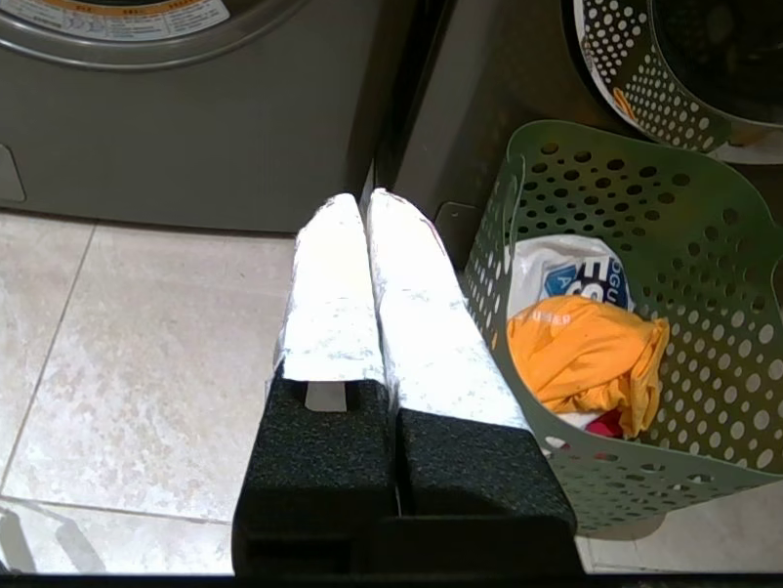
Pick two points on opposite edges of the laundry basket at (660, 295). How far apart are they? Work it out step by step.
Actual span ≈ 38.0 cm
Edges: (614, 135), (718, 496)
Span in pixels = √((718 - 614)² + (496 - 135)²) = 376 px
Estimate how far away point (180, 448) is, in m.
0.735
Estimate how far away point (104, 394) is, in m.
0.764
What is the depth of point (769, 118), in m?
0.675
